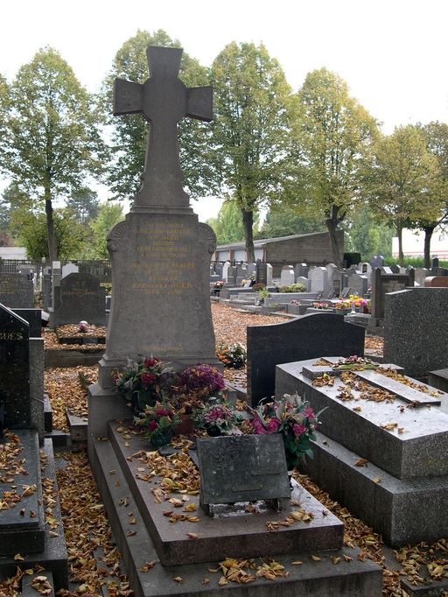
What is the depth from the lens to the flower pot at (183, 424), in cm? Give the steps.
Edge pixels: (184, 415), (184, 435)
True size across the view ≈ 19.5 cm
Apparent size = 435 - 415 = 20 px
Focal length ≈ 620 px
Distance = focal length · true size / apparent size = 620 · 19.5 / 20 = 604.5 cm
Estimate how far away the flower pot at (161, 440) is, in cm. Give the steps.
Edge pixels: (149, 439), (171, 439)
True size across the view ≈ 19.8 cm
Apparent size = 171 - 149 = 22 px
Distance = focal length · true size / apparent size = 620 · 19.8 / 22 = 558.0 cm
